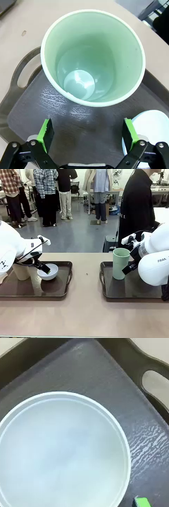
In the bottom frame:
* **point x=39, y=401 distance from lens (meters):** 0.205
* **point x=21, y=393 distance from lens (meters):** 0.260
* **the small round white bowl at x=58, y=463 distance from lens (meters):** 0.232
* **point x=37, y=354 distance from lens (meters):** 0.261
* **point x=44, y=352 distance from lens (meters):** 0.263
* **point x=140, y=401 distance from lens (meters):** 0.251
